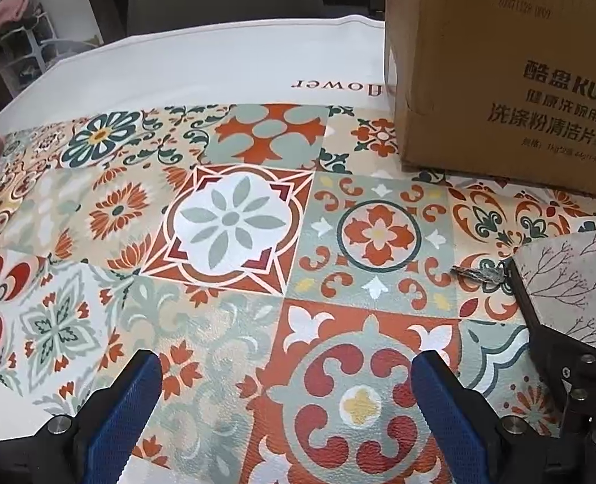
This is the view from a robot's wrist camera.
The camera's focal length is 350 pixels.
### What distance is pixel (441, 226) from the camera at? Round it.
around 0.20 metres

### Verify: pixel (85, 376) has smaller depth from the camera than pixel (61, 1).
yes

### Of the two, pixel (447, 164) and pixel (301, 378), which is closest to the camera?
pixel (301, 378)

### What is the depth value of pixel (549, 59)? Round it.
around 0.14 metres

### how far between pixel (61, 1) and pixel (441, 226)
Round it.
around 1.93 metres

